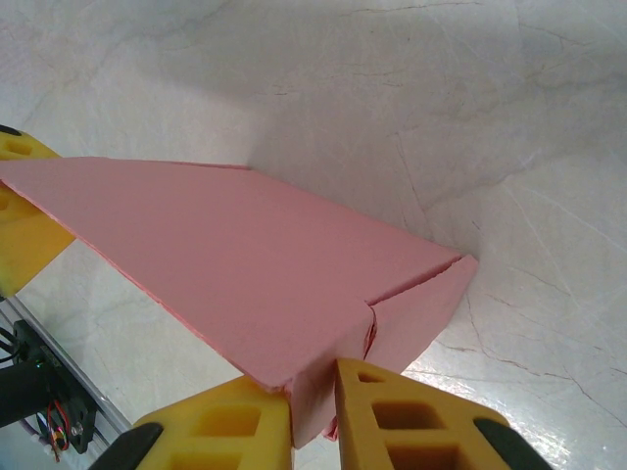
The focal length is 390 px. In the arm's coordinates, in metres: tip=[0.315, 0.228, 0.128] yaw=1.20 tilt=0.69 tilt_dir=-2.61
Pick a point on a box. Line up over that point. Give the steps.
Box: at (245, 263)
Where the gripper would land: (315, 381)
Offset right in the image ≈ -0.030 m
Offset up in the image ≈ 0.026 m
Image right, in the arm's axes = (cos(yaw), sin(yaw)) = (cos(1.20), sin(1.20)) = (0.362, 0.932)
Image up, in the arm's axes = (-sin(yaw), cos(yaw)) = (-0.932, 0.362)
Move = offset right × image right + offset up × image up = -0.030 × (0.362, 0.932) + 0.026 × (-0.932, 0.362) = (-0.035, -0.019) m
Target = tip + move = (0.315, 0.228) + (-0.035, -0.019) = (0.280, 0.209) m
Length of the move = √((-0.035)² + (-0.019)²) = 0.040 m
Lined up to begin with (within 0.02 m)? 0.040 ≥ 0.02, so no
